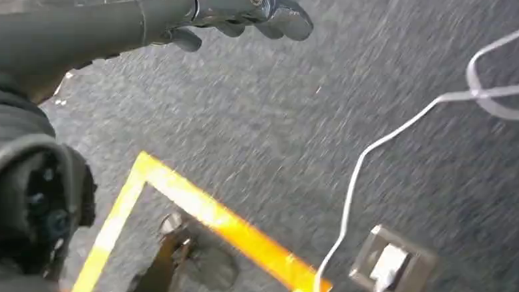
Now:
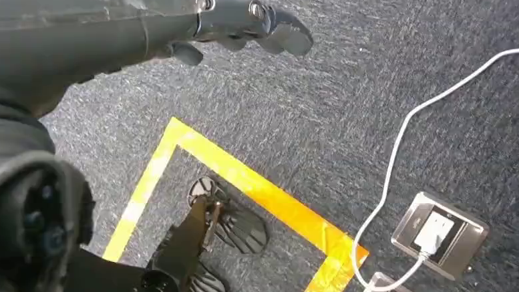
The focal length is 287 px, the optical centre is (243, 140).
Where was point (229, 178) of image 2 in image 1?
[197, 214]
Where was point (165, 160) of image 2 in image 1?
[134, 196]
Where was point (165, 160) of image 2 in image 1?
[135, 195]
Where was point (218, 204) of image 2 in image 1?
[187, 240]
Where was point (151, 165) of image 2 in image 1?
[120, 200]
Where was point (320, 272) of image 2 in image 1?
out of view
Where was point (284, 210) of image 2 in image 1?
[251, 245]
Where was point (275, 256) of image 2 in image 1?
out of view
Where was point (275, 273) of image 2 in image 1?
out of view
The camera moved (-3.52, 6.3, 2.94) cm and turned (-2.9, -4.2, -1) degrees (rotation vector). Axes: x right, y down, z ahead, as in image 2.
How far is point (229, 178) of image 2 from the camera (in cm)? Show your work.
Same point in image 1: (197, 214)
Lens distortion: small
Corrected for the turn = (197, 214) rotated by (2.9, 4.2, 1) degrees = (218, 197)
Parallax in y = 197 - 178 = 19 px
Pixels from centre = 197 - 140 = 57 px
Depth = (focal length * move down - pixels from centre * move ahead) / parallax = (287 * 6.3 - 57 * 2.94) / 19 = (1808.1 - 167.58) / 19 = 1640.52 / 19 = 86.3 cm
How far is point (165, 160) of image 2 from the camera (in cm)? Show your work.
Same point in image 1: (134, 196)
Lens distortion: small
Corrected for the turn = (134, 196) rotated by (2.9, 4.2, 1) degrees = (157, 178)
Parallax in y = 178 - 160 = 18 px
Pixels from centre = 178 - 140 = 38 px
Depth = (focal length * move down - pixels from centre * move ahead) / parallax = (287 * 6.3 - 38 * 2.94) / 18 = (1808.1 - 111.72) / 18 = 1696.38 / 18 = 94.2 cm
